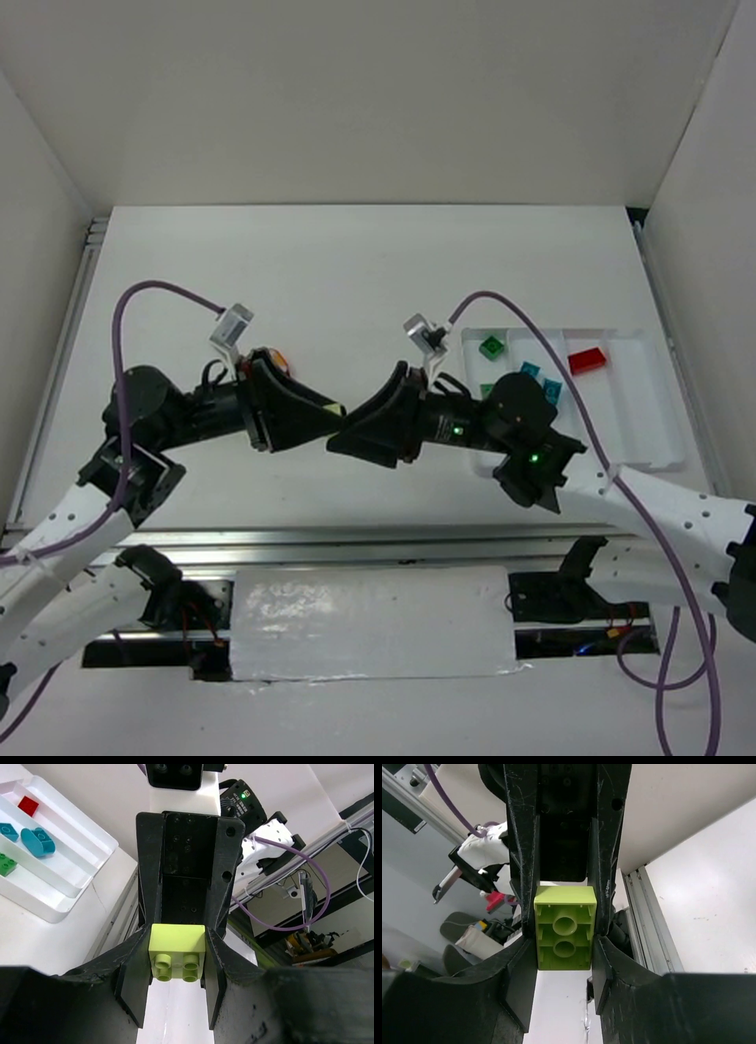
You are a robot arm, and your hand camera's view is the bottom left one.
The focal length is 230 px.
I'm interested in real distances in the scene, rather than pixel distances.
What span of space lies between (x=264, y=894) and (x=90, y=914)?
3885 millimetres

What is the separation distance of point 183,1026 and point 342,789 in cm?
76.7

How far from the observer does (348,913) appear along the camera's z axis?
12.372ft

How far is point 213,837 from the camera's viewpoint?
18.3 cm

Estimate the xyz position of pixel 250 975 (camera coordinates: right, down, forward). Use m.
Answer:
(0.020, 0.022, 0.071)

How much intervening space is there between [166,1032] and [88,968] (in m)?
0.478

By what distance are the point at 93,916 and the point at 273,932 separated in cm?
349.7

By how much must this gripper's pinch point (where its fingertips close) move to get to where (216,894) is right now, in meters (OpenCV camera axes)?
(0.027, -0.025, 0.021)

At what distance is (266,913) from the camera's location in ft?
12.622

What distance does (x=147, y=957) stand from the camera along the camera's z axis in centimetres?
13.0

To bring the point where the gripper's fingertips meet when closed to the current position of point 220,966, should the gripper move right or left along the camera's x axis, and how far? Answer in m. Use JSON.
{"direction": "right", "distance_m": 0.018}

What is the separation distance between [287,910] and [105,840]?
3391mm

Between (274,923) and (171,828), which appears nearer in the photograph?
(171,828)

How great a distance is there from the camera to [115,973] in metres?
0.075

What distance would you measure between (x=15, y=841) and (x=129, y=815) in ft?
1.153

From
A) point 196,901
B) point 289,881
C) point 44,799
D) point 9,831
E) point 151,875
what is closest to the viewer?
point 151,875

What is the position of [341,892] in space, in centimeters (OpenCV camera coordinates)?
(205.2, -18.0, 301.5)

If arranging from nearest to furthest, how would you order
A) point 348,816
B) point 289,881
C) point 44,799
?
point 44,799 < point 348,816 < point 289,881

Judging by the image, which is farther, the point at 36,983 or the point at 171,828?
the point at 171,828

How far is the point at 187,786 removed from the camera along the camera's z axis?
18.2 cm

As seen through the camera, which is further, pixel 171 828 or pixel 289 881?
pixel 289 881

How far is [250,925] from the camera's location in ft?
12.962

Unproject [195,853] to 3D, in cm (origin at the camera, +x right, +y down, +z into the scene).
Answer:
(0.7, -4.3, 18.9)

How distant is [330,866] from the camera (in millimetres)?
3316

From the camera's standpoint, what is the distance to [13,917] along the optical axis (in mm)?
391

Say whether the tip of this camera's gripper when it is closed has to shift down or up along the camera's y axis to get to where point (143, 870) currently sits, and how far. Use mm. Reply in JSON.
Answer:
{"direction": "up", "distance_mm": 43}

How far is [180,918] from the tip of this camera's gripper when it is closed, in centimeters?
6.6
